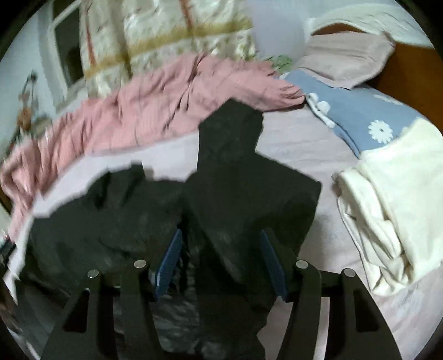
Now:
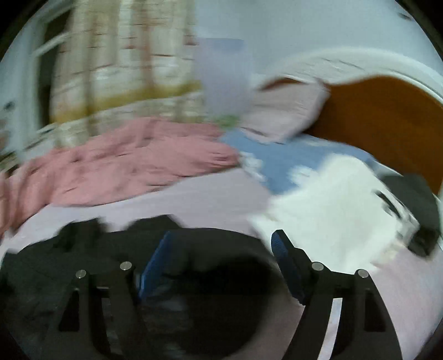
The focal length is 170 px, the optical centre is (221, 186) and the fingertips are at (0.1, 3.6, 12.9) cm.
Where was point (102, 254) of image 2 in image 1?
[138, 213]
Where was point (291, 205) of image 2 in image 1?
[382, 165]
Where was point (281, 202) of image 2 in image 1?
[373, 160]
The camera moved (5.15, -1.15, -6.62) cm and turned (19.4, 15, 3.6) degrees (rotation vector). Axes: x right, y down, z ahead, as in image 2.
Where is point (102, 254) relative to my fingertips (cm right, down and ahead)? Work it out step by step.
In image 1: (138, 213)
Lens distortion: too large to triangulate
Estimated depth ≈ 22.9 cm
Right of the camera ≈ -20.9 cm
Down from the camera ≈ 12.0 cm
From the fingertips = (right, down, depth) - fingertips = (-20.9, 12.0, 22.9) - (0.1, 3.6, 12.9) = (-21.0, 8.4, 10.0) cm
Between the fingers? no
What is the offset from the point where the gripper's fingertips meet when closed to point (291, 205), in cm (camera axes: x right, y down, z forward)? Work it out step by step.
In image 1: (382, 165)
Lens distortion: too large to triangulate
Estimated depth ≈ 25.4 cm
Right of the camera ≈ 11.3 cm
Down from the camera ≈ 3.1 cm
From the fingertips = (right, down, depth) - fingertips = (11.3, 3.1, 25.4) - (0.1, 3.6, 12.9) = (11.2, -0.5, 12.5) cm
Between the fingers? no
